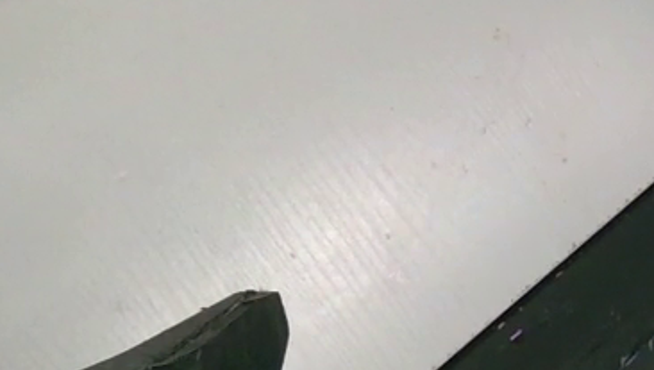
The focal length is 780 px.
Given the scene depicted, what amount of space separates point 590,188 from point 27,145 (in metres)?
0.27

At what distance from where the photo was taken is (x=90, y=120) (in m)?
0.36

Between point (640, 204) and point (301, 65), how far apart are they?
200 mm

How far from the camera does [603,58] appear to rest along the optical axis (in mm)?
431

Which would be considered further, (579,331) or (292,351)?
(579,331)

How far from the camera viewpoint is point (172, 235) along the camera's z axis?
1.166ft

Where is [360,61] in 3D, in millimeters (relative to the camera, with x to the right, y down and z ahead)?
(18, -61, 396)

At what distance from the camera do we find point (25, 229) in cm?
34.4

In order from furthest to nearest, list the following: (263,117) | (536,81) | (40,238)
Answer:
(536,81), (263,117), (40,238)

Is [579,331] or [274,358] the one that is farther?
[579,331]

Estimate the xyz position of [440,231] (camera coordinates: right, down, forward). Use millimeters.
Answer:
(56, 23, 382)

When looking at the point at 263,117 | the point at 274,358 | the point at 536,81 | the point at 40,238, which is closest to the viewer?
the point at 274,358

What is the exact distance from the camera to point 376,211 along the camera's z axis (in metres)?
0.38

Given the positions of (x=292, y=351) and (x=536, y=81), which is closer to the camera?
(x=292, y=351)

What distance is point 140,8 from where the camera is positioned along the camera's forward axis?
0.38 m

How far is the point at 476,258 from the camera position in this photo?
382 mm

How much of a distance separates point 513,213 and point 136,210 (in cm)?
17.8

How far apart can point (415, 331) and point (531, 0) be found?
0.651 feet

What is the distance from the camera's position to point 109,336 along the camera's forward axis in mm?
340

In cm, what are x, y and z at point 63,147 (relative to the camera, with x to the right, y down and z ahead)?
(-10.6, -1.5, 35.5)

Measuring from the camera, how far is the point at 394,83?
1.301ft

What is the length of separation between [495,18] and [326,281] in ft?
0.57

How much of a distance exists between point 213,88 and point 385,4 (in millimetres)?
99
